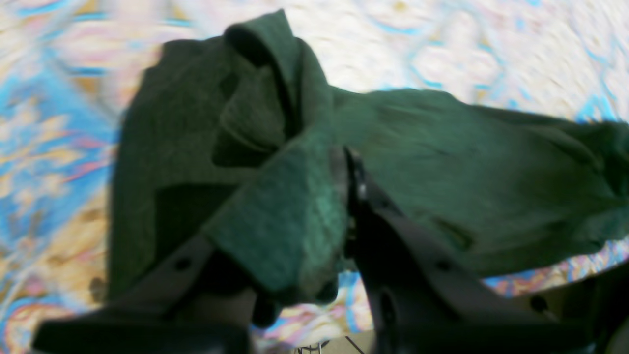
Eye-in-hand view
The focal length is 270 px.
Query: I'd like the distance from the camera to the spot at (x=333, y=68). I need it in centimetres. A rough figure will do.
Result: Its depth is about 20 centimetres.
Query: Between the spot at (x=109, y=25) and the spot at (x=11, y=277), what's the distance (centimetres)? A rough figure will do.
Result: Roughly 16 centimetres in a straight line.
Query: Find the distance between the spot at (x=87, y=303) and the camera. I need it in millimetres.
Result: That's 168 millimetres.
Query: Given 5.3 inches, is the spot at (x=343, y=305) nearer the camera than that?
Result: nope
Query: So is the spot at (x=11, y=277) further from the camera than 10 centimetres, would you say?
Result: yep
